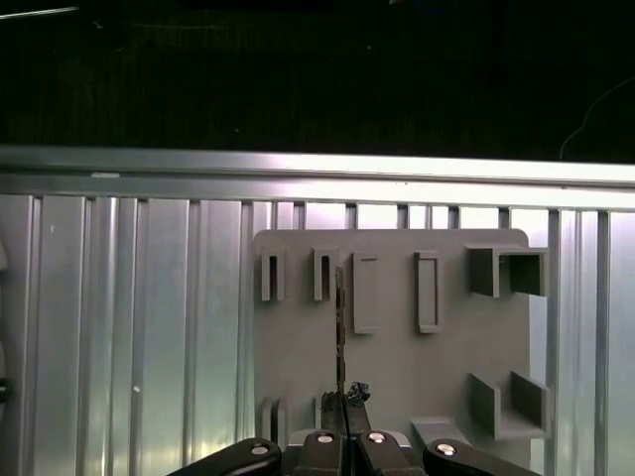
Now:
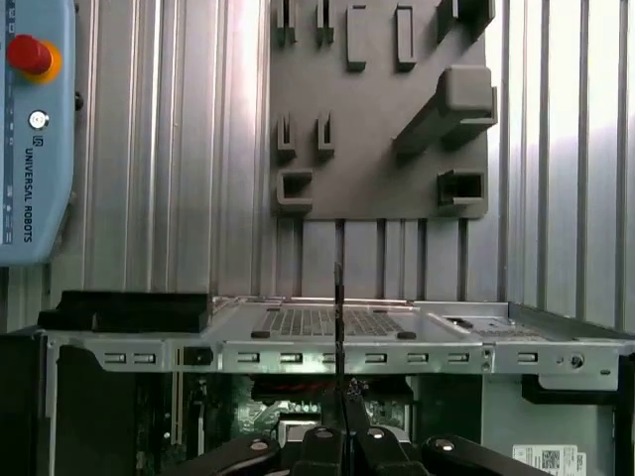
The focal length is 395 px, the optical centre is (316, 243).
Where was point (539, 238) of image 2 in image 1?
out of view
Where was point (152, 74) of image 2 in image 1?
[104, 333]
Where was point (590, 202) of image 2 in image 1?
out of view
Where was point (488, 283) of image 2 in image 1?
out of view
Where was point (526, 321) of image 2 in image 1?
out of view
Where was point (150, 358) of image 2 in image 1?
out of view
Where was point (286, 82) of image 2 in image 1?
[274, 349]
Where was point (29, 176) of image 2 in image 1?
out of view
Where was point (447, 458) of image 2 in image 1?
on the gripper
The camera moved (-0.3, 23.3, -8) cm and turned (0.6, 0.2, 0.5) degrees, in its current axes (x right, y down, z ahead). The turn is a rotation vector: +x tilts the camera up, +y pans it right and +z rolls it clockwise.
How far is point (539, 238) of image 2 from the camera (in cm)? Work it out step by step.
Match in image 1: out of view, so can't triangulate
Estimated depth ≈ 38.0 cm
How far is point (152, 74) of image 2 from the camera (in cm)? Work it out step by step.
Match in image 1: (104, 333)
Lens distortion: small
With the camera's turn undone = (104, 333) rotated by (-0.6, -0.2, -0.5) degrees = (103, 339)
Disparity in y = 339 − 74 = 265 px
Pixels from centre = 339 − 243 = 96 px
Depth = (focal length × move down − pixels from centre × move ahead) / disparity = (395 × 23.3 − 96 × (-8)) / 265 = (9203.5 − (-768)) / 265 = 9971.5 / 265 = 37.6 cm
